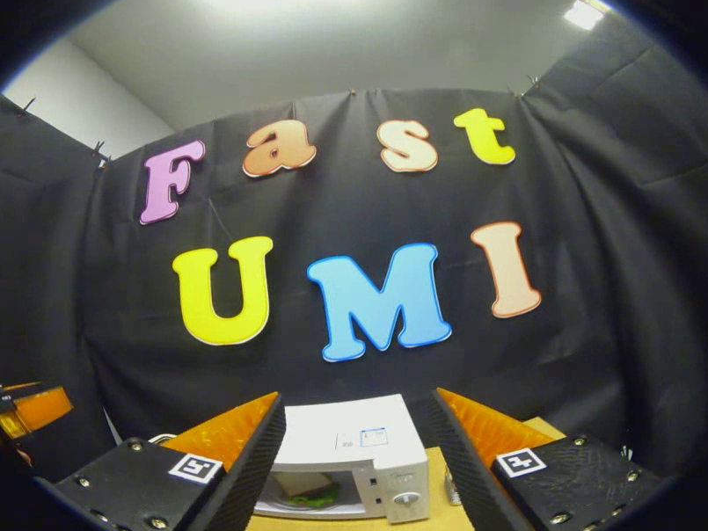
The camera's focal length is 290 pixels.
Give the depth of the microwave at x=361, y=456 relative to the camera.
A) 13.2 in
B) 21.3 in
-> A) 13.2 in
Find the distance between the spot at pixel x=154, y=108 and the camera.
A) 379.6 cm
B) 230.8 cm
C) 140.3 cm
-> C) 140.3 cm
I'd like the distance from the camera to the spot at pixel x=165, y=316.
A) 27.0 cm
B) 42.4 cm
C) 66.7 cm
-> C) 66.7 cm
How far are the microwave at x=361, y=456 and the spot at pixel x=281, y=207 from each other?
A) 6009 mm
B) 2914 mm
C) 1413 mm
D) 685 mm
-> D) 685 mm
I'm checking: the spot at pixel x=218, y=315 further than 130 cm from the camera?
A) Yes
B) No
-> B) No
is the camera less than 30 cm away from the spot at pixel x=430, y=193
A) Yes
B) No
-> B) No
